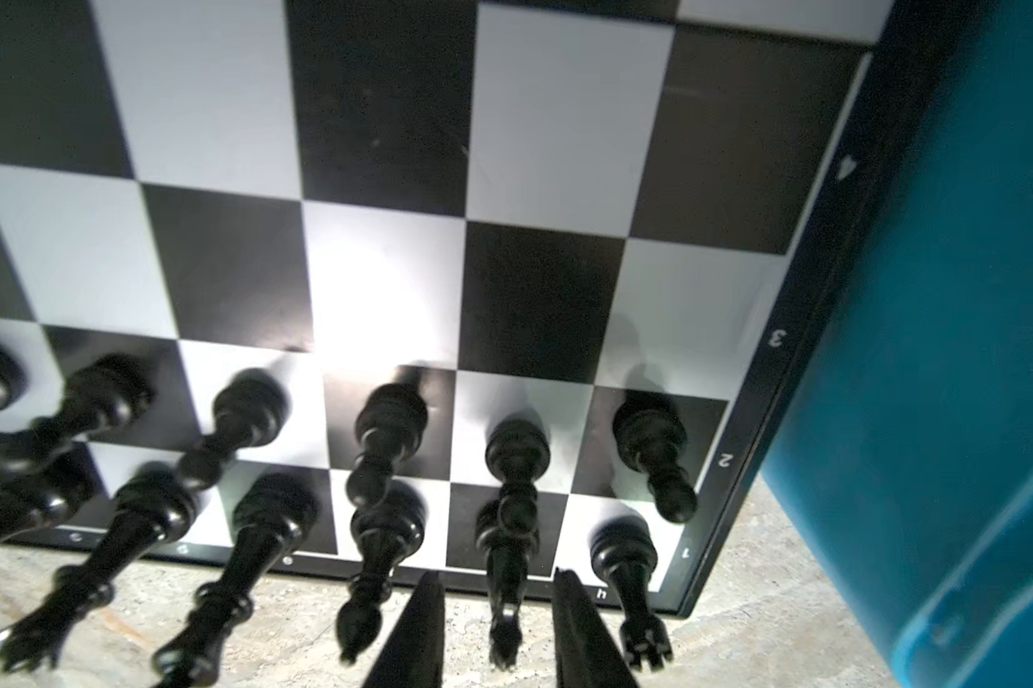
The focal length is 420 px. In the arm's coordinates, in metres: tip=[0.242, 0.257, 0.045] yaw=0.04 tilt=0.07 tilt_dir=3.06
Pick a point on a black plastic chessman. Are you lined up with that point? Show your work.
Black plastic chessman: at (502, 607)
Spot straight below the gripper: (493, 577)
Gap right in the image ≈ 0.002 m
Gap up in the image ≈ -0.003 m
Image right, in the arm's axes = (cos(yaw), sin(yaw)) = (cos(0.04), sin(0.04)) = (0.999, 0.040)
Image up, in the arm's axes = (-sin(yaw), cos(yaw)) = (-0.040, 0.999)
Move = gap right * image right + gap up * image up = 0.002 * (0.999, 0.040) + (-0.003) * (-0.040, 0.999) = (0.002, -0.003) m
Target = tip + move = (0.242, 0.257) + (0.002, -0.003) = (0.244, 0.254) m
Length of the move = sqrt(0.002^2 + (-0.003)^2) = 0.004 m
Lined up (within 0.02 m)? 0.004 < 0.02, so yes
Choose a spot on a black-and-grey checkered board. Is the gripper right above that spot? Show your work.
Black-and-grey checkered board: at (387, 276)
Spot straight below the gripper: (493, 577)
Gap right in the image ≈ -0.024 m
Gap up in the image ≈ 0.062 m
Image right, in the arm's axes = (cos(yaw), sin(yaw)) = (cos(0.04), sin(0.04)) = (0.999, 0.040)
Image up, in the arm's axes = (-sin(yaw), cos(yaw)) = (-0.040, 0.999)
Move = gap right * image right + gap up * image up = -0.024 * (0.999, 0.040) + 0.062 * (-0.040, 0.999) = (-0.026, 0.061) m
Target = tip + move = (0.242, 0.257) + (-0.026, 0.061) = (0.216, 0.318) m
Length of the move = sqrt((-0.026)^2 + 0.061^2) = 0.066 m
Lined up (within 0.02 m)? 0.066 >= 0.02, so no
